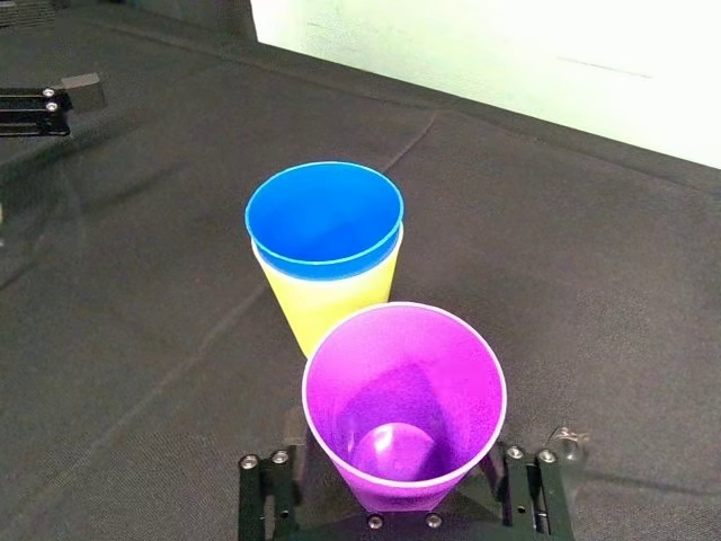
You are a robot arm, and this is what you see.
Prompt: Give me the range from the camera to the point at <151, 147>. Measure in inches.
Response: Maybe 15.1 in.

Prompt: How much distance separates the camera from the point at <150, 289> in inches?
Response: Roughly 10.8 in from the viewpoint.

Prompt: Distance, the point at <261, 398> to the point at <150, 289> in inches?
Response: I'd say 4.3 in.

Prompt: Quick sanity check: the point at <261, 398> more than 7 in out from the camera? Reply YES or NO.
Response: YES

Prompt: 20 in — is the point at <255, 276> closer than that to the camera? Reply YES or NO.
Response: YES

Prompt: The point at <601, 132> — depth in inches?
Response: It's 24.3 in away.

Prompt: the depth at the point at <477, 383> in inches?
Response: It's about 6.4 in away.

